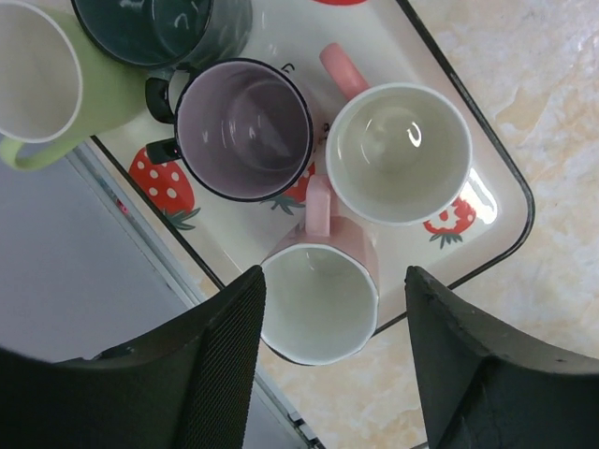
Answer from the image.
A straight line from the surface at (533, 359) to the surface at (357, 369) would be 35 cm long.
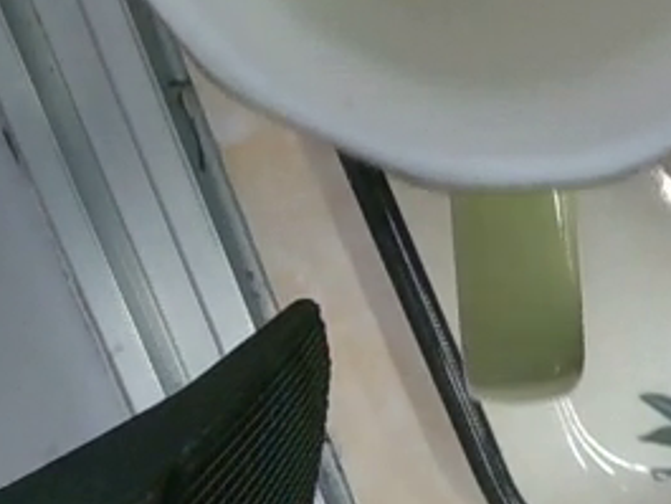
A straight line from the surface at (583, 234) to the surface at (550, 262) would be 11 cm long.
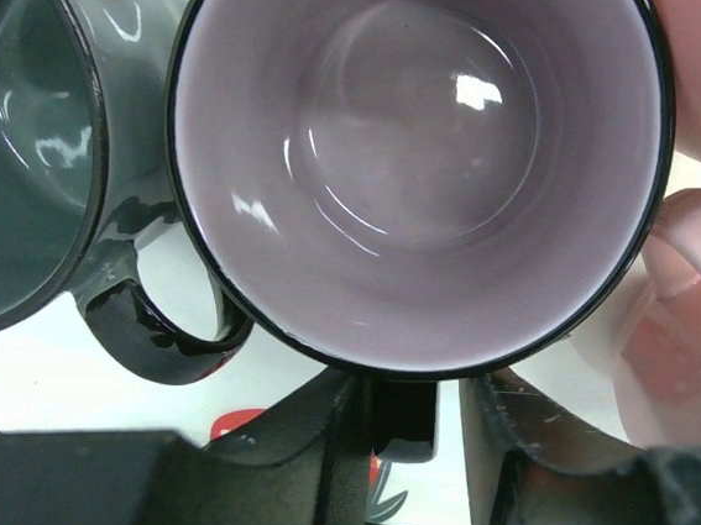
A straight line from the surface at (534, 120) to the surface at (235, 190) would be 7 cm long.
